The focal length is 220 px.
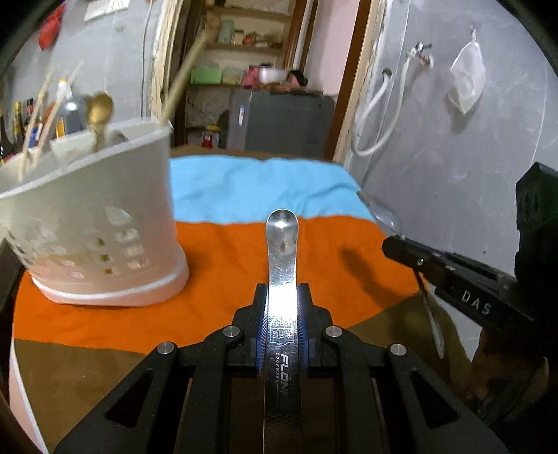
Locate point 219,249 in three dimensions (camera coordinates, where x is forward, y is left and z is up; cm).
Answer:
(21.1, 6.2, -1.4)

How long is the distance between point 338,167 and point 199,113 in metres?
1.68

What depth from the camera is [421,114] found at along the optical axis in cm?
52.6

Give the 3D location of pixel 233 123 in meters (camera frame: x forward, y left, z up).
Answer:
(1.133, 0.277, 0.665)

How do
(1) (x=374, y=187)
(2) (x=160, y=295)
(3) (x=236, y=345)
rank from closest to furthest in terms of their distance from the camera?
(3) (x=236, y=345)
(2) (x=160, y=295)
(1) (x=374, y=187)

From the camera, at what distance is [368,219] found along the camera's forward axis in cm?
32.2

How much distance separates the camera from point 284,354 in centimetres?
9.1

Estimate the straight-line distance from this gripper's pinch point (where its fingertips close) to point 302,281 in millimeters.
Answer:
74

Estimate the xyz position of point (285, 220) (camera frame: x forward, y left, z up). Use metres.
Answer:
(0.145, -0.004, 0.010)

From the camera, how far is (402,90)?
50.1cm

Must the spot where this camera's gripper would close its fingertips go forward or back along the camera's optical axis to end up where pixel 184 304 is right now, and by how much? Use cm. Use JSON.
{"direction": "forward", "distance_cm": 2.5}

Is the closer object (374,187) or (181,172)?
(181,172)

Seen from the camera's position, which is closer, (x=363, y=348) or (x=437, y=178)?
(x=363, y=348)

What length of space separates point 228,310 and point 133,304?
0.08 m

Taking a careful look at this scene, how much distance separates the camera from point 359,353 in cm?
6.6

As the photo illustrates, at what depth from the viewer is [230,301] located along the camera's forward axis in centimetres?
16.7

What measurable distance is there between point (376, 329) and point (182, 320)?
0.539ft

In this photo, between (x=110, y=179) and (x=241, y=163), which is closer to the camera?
(x=110, y=179)

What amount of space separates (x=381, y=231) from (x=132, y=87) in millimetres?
750

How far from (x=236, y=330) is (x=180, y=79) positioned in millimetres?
134

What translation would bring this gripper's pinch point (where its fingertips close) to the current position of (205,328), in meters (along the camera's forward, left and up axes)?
(0.013, 0.056, -0.035)

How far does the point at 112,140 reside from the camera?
0.11m

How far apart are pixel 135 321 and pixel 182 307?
0.141 ft

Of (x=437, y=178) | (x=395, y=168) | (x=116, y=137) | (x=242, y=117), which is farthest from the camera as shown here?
(x=242, y=117)

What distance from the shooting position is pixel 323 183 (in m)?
0.35

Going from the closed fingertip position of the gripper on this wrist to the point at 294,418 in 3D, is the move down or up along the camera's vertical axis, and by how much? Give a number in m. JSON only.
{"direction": "down", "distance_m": 0.043}

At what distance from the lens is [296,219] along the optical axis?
14.7cm
